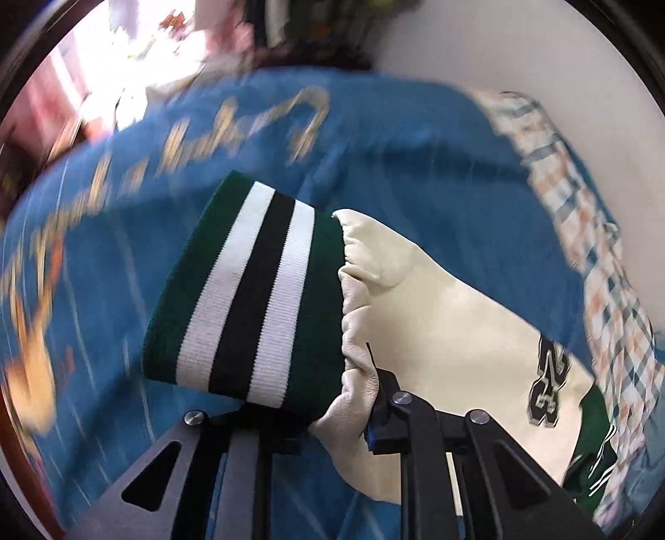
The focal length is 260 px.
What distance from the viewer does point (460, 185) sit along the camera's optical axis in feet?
0.75

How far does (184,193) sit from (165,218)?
0.082 ft

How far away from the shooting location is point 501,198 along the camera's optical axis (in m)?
0.25

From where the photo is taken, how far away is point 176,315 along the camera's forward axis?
0.205ft

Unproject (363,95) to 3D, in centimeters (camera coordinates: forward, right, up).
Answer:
(24.8, 3.6, 22.5)

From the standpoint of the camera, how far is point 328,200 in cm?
18.8

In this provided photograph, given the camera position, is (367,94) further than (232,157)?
Yes

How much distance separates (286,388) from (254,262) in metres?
0.04

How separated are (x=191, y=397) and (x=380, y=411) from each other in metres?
0.12

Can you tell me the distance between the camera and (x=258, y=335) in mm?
73

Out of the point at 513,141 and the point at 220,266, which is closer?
the point at 220,266

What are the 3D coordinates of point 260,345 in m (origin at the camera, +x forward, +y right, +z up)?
(0.072, -0.022, -0.019)

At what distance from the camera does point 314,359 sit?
0.08m

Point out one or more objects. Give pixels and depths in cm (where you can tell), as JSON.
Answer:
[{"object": "plaid cloth", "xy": [603, 291]}, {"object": "blue bedspread", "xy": [416, 166], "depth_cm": 21.4}, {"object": "white wall", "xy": [540, 50]}, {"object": "cream sleeve", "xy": [437, 316]}]

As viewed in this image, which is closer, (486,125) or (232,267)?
(232,267)

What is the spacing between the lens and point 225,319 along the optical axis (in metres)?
0.07

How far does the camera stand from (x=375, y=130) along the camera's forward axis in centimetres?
22.0

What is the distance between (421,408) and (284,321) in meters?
0.05
